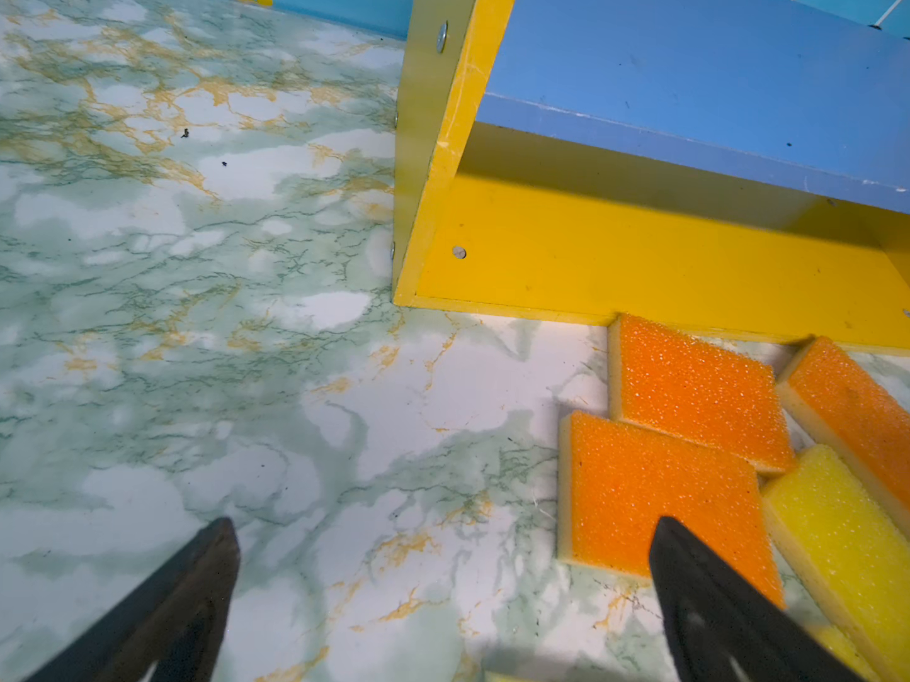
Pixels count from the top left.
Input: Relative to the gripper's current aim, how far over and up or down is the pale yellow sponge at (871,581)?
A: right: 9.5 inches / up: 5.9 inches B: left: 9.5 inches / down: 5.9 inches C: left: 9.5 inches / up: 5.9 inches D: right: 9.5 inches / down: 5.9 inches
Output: D
